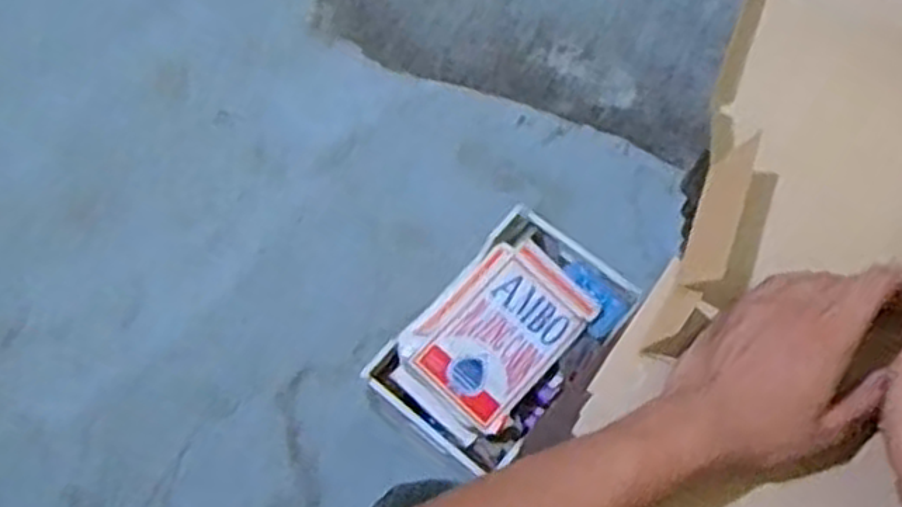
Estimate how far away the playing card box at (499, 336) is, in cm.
109.6
